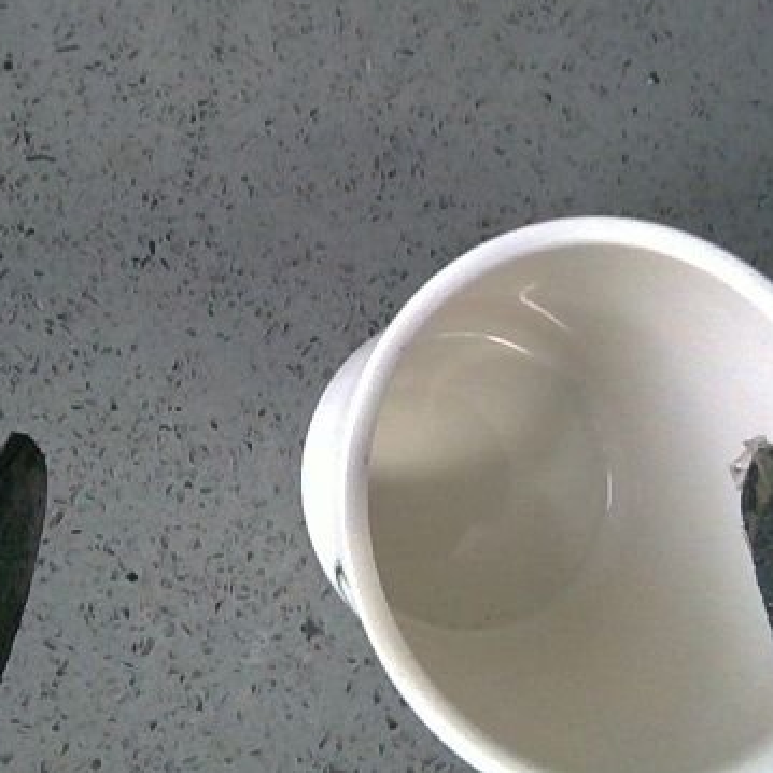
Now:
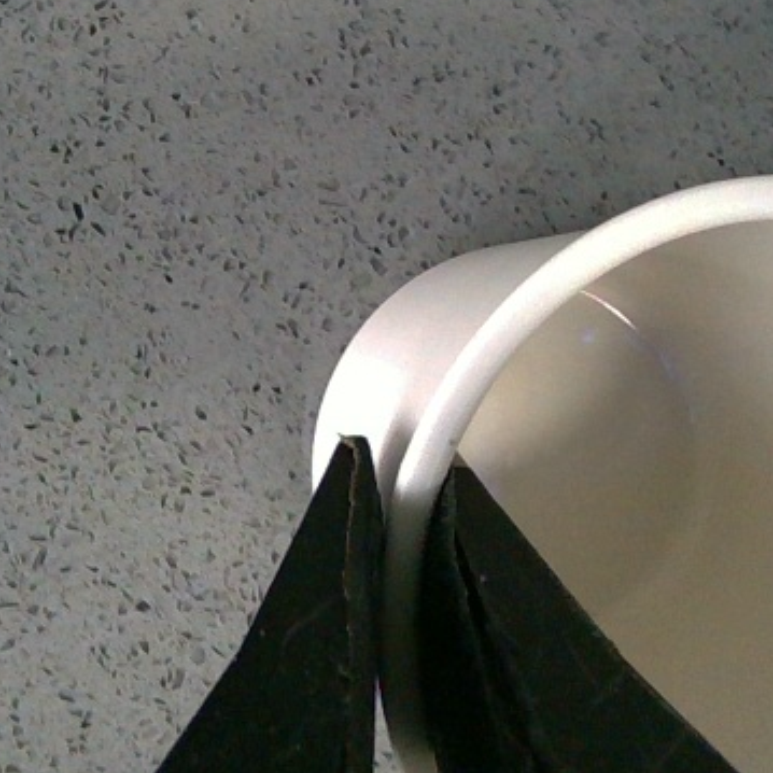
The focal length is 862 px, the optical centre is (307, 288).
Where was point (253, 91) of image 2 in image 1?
[303, 186]
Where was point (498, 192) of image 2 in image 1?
hidden
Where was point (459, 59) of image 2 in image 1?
[461, 194]
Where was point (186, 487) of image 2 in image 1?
[189, 480]
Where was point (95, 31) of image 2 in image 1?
[195, 119]
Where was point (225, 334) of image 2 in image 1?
[245, 364]
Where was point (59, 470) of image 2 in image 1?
[91, 445]
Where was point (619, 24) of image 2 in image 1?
[582, 194]
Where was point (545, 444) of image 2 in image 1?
[482, 502]
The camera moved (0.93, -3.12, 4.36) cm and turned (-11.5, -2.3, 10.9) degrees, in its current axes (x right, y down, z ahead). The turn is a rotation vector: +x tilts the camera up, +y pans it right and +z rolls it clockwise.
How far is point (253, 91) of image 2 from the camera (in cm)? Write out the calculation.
Match in image 1: (303, 186)
Lens distortion: small
With the camera's turn undone = (303, 186) rotated by (11.5, 2.3, -10.9) degrees = (301, 4)
Shift in y = 4 - 91 = -87 px
Pixels from centre = 4 - 288 = -284 px
Depth = (focal length * move down - pixels from centre * move ahead) / shift = (862 * (-3.12) - (-284) * 4.36) / (-87) = (-2689.44 - (-1238.24)) / (-87) = -1451.2 / (-87) = 16.7 cm
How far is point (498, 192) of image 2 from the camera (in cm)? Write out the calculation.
Match in image 1: hidden, so can't triangulate
Depth ≈ 17.5 cm
